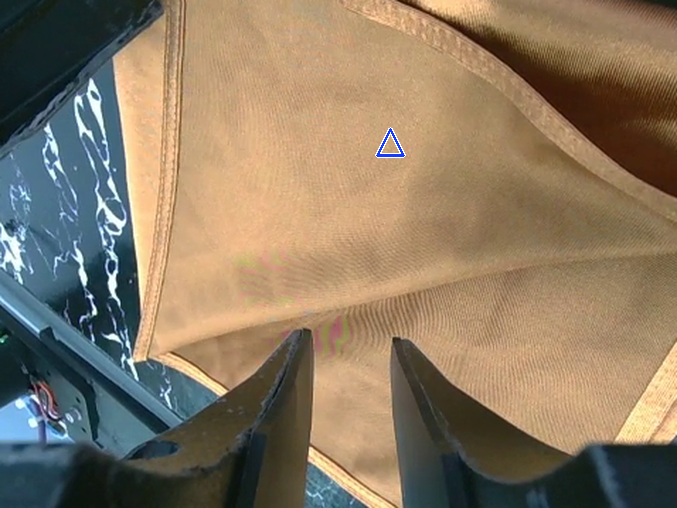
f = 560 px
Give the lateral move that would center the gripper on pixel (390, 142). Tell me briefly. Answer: Just about 0.6in to the right.
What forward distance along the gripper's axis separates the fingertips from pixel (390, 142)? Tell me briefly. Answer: 2.8in ahead.
